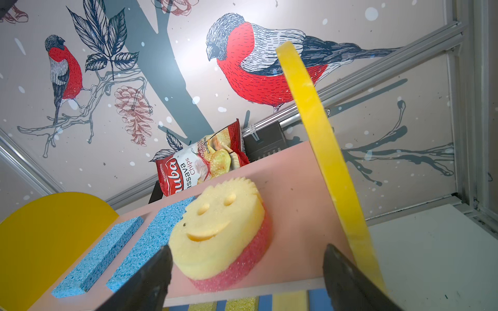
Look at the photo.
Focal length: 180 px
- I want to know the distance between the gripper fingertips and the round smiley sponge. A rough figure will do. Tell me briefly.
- Around 6 cm, I'd say.
